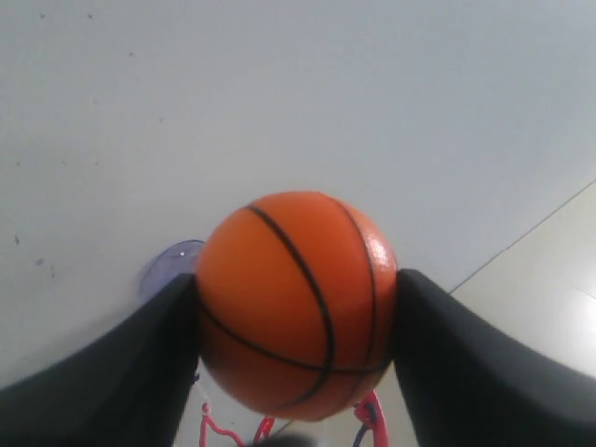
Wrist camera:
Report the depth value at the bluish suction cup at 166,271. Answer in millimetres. 207 mm.
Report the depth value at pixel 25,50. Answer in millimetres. 127 mm.
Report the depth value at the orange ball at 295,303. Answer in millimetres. 104 mm.
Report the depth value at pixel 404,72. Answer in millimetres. 253 mm.
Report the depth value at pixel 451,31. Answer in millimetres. 265 mm.
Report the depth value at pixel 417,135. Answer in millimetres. 299 mm.
